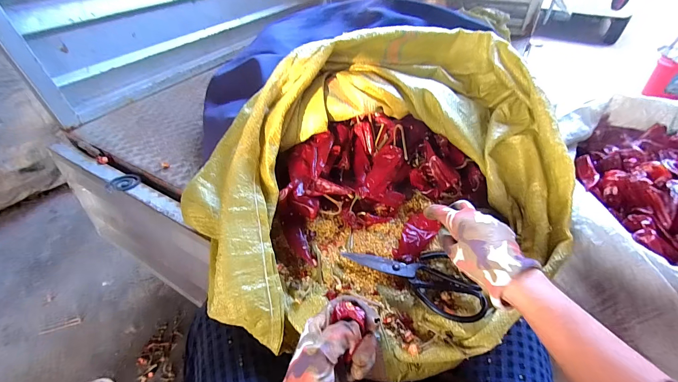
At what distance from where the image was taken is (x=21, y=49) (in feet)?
2.226

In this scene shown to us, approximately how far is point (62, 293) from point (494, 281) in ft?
5.302

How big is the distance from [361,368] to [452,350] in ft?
0.469

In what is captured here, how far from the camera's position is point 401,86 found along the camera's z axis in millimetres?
456

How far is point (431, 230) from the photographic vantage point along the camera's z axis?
1.490 feet

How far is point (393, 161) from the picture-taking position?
1.528ft

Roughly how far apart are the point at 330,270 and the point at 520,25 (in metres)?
1.259

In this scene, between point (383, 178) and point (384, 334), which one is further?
point (383, 178)

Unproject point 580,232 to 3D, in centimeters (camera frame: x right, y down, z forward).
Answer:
(37.5, 6.4, 46.0)

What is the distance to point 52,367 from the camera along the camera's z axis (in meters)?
0.979

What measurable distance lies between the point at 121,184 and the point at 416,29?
0.662 metres

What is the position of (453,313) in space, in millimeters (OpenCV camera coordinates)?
(149, 159, 385)

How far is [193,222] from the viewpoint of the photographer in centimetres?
47.4

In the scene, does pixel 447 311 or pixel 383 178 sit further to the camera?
pixel 383 178

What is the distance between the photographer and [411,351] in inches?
14.11

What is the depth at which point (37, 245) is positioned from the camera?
4.836 ft

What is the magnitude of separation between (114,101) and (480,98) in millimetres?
986

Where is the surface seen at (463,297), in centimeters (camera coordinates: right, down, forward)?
(16.9, 14.4, 40.1)

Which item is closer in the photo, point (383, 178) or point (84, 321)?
point (383, 178)

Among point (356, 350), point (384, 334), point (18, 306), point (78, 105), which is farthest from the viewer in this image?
point (18, 306)

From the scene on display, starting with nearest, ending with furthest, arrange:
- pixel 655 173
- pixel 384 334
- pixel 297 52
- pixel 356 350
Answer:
1. pixel 356 350
2. pixel 384 334
3. pixel 297 52
4. pixel 655 173

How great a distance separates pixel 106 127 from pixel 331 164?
28.21 inches

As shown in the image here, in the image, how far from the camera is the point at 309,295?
41.1 cm
